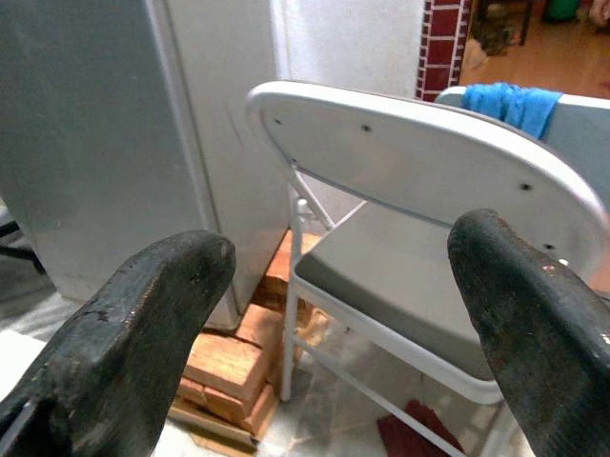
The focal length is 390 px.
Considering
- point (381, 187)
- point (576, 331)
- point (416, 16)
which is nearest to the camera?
point (576, 331)

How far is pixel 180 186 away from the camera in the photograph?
24.38 inches

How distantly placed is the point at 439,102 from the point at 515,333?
2.399 feet

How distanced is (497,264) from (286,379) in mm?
855

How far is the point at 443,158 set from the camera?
344 millimetres

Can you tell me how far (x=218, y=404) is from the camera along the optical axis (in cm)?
80.9

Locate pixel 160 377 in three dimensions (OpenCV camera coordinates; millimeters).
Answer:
(-26, 28, 72)

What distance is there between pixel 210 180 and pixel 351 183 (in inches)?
9.93

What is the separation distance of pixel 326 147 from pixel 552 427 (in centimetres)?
41.3

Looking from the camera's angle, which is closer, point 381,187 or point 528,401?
point 528,401

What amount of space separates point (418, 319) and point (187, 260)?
542mm

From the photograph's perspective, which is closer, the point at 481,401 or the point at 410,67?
the point at 481,401

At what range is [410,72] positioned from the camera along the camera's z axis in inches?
31.63

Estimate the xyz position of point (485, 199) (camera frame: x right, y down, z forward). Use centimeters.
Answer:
(17.0, -2.3, 36.0)

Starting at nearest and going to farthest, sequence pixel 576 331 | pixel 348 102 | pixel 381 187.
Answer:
1. pixel 576 331
2. pixel 348 102
3. pixel 381 187

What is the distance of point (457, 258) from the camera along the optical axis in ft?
0.32

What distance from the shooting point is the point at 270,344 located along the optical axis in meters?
0.83

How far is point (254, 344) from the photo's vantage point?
0.81 metres

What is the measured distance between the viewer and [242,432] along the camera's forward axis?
0.79 meters

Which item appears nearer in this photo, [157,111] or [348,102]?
[348,102]

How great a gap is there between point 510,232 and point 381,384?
0.92m

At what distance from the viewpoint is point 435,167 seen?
0.36 m

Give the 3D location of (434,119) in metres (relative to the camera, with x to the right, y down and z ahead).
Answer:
(0.106, -0.085, 0.313)
